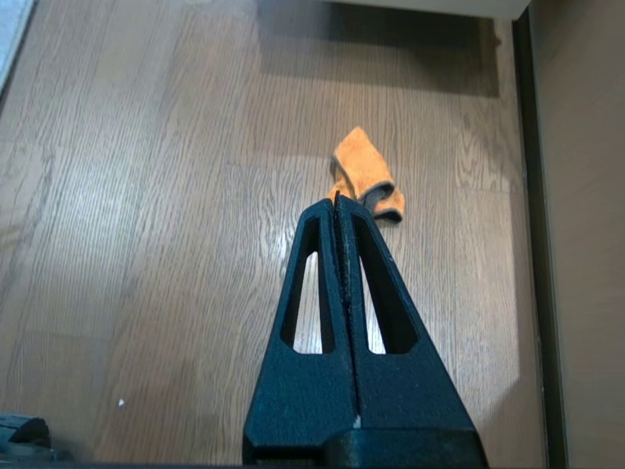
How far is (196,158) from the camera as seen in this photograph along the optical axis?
72.2 cm

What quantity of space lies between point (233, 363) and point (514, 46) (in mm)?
762

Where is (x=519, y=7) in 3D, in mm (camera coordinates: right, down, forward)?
(324, -356, 695)

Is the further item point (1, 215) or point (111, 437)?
point (1, 215)

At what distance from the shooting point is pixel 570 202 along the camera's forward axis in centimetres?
63.4

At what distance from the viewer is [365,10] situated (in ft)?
2.782

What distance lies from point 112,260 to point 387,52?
0.604m

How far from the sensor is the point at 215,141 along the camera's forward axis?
0.734 meters

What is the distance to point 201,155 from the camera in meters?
0.724

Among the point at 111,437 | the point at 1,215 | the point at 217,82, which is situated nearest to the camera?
the point at 111,437

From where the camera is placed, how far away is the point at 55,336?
2.043ft

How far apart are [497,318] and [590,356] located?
5.49 inches

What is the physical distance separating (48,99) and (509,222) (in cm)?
80.3

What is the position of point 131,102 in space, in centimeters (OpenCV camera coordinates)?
(-31.2, -22.7, 74.3)

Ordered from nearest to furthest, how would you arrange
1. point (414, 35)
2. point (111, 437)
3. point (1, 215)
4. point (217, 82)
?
point (111, 437) < point (1, 215) < point (217, 82) < point (414, 35)

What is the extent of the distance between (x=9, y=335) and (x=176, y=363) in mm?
246

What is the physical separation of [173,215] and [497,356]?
0.539m

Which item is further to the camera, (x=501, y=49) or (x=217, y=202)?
(x=501, y=49)

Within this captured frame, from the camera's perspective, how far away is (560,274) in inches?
25.39

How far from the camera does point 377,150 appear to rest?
0.753 metres

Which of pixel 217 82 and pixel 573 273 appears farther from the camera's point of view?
pixel 217 82

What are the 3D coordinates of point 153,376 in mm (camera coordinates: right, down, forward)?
(-226, 199, 617)

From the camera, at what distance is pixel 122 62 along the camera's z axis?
76.6cm
